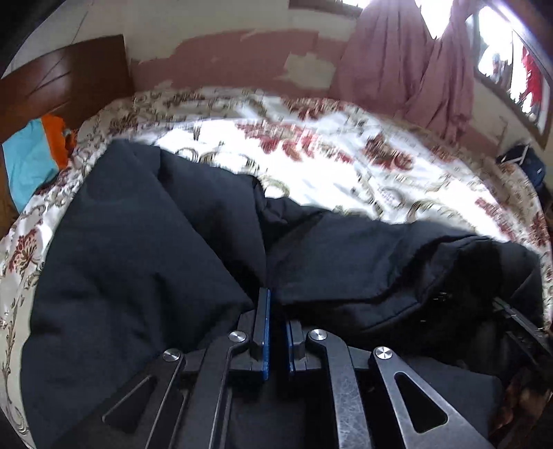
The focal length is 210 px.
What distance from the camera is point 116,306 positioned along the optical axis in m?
0.083

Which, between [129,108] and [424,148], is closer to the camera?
[424,148]

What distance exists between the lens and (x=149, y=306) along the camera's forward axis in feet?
0.303

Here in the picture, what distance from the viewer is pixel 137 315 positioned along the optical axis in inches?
3.47

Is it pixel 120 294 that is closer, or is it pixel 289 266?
pixel 120 294

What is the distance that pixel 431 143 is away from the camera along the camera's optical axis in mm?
565

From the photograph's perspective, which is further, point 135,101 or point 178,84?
point 178,84

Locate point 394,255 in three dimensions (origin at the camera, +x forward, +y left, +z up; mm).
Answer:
(120, -77, -9)

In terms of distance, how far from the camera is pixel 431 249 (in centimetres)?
10.8

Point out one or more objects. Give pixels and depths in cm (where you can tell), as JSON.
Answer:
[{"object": "large dark navy padded jacket", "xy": [138, 249]}, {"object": "floral bedspread", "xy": [311, 162], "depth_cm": 28.2}, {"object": "wooden headboard", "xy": [65, 86]}, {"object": "dark bag", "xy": [525, 162]}]

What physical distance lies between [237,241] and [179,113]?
66.7cm

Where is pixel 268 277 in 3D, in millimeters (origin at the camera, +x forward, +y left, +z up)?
(126, 3, -22)

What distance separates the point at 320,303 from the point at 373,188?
268 mm

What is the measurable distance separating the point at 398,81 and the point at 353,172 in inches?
28.74

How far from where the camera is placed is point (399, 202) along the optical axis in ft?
0.999

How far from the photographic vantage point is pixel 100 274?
0.081 metres

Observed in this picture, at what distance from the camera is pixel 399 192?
1.057 feet

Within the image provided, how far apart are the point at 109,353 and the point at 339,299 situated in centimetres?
12.1
